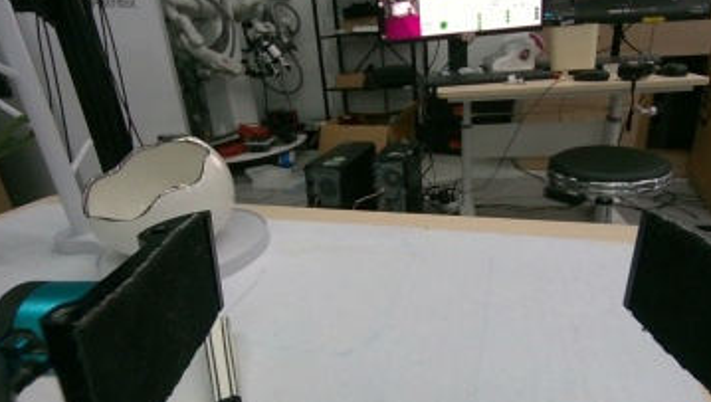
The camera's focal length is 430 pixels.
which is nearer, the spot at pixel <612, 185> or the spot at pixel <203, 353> Of the spot at pixel <612, 185> and the spot at pixel <203, 353>, the one in front from the camera's view is the spot at pixel <203, 353>.
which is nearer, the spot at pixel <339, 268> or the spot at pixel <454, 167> Of the spot at pixel <339, 268> and the spot at pixel <454, 167>, the one in front from the camera's view is the spot at pixel <339, 268>.
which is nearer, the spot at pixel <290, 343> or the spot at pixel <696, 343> Of the spot at pixel <290, 343> and the spot at pixel <696, 343>, the one in front from the camera's view is the spot at pixel <696, 343>.
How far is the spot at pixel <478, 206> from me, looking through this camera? Looking through the camera, the spot at pixel <478, 206> is about 208 cm away.
